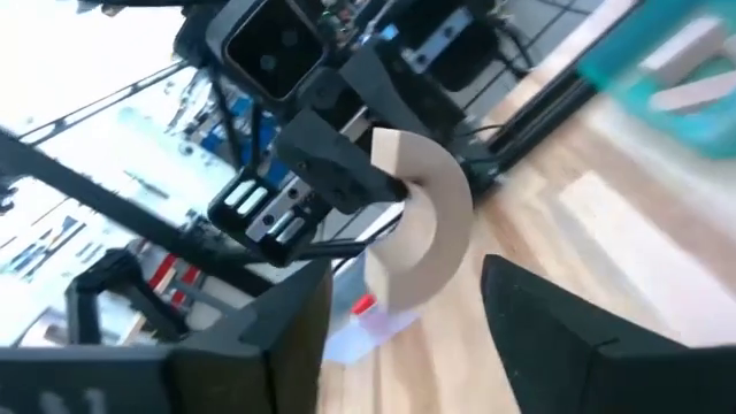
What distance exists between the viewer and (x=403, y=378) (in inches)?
18.11

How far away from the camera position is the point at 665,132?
36.4 centimetres

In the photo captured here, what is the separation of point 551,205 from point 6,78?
4.34 meters

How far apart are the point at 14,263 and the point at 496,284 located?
14.809 ft

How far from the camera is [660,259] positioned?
302 mm

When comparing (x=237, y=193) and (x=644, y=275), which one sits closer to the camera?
(x=237, y=193)

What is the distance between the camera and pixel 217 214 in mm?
205

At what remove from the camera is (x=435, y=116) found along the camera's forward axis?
186 mm

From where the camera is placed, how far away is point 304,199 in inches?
8.59

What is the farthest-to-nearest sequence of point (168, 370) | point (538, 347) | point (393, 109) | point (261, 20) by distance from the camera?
point (261, 20) > point (393, 109) > point (538, 347) > point (168, 370)

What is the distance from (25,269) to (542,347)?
4.52 meters

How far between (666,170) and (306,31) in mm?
344

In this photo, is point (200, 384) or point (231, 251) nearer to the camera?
point (200, 384)

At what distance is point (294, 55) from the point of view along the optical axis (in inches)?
8.13

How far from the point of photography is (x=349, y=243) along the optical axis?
2.014ft

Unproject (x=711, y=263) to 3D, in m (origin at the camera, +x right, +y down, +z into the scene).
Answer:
(0.250, 0.040, 0.273)

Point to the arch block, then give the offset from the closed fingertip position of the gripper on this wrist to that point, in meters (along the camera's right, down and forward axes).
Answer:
(452,211), offset (0.017, -0.018, 0.017)

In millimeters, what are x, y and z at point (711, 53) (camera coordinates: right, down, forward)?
(328, -151, 359)
